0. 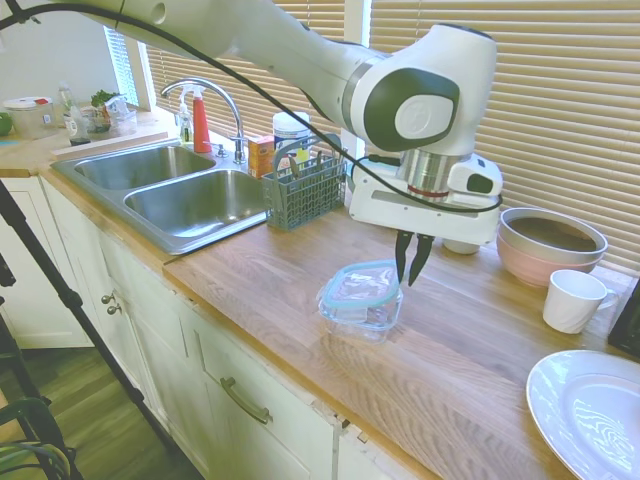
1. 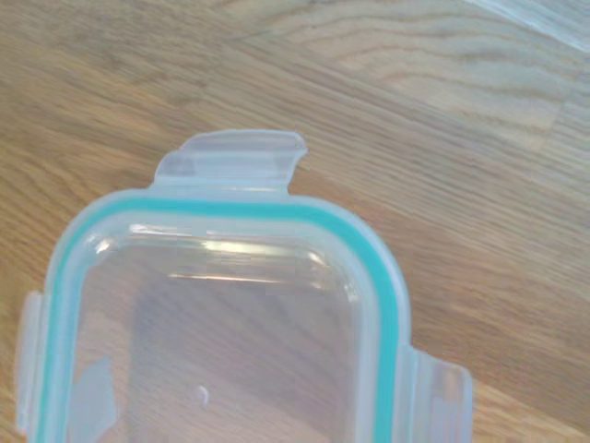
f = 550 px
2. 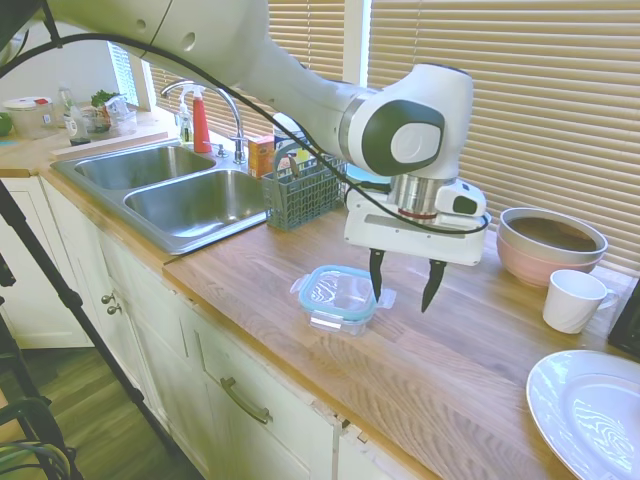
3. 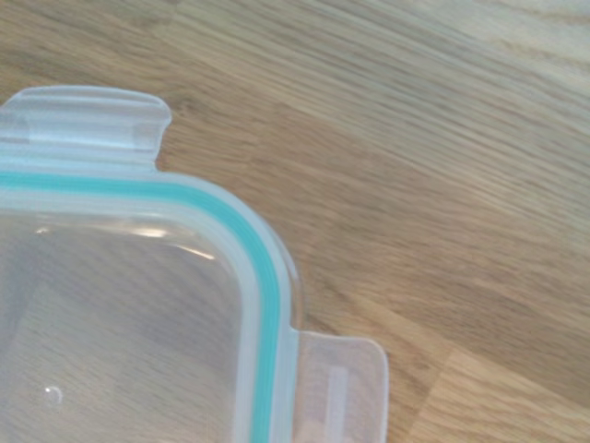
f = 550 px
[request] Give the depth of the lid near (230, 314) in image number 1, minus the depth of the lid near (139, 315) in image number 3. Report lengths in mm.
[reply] 37 millimeters
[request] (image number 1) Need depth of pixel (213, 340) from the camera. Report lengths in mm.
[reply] about 246 millimeters
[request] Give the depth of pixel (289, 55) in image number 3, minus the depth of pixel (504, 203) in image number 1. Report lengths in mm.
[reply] -41 millimeters
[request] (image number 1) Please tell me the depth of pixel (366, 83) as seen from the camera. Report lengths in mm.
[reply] about 254 millimeters
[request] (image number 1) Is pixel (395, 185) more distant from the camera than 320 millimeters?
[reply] nope
